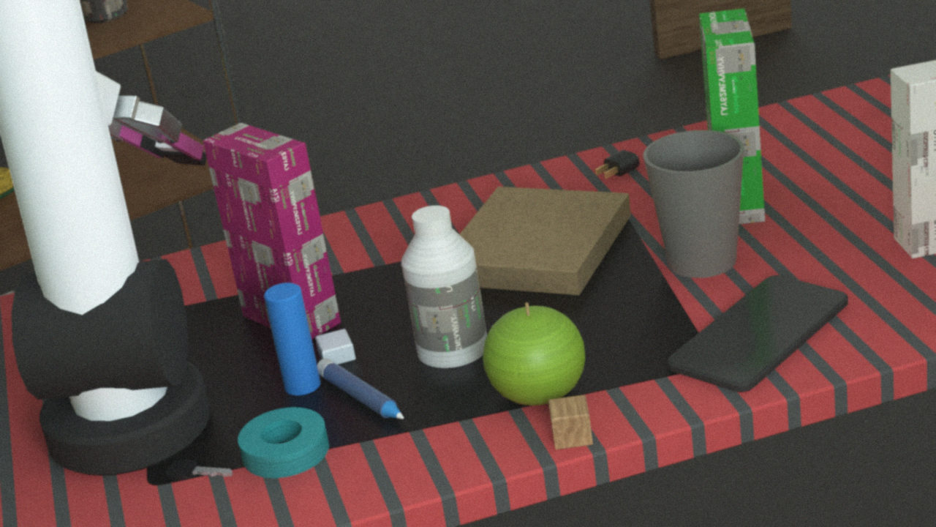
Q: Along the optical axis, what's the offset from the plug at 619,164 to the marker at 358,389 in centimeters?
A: Roughly -30 cm
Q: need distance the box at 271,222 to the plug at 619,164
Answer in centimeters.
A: Roughly 40 cm
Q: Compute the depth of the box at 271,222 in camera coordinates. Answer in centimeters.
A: Roughly 138 cm
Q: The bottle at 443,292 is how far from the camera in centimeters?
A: Roughly 133 cm
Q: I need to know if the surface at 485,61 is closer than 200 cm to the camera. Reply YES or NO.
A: NO
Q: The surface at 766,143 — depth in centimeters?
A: Roughly 166 cm
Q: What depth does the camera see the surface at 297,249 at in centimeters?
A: Roughly 140 cm
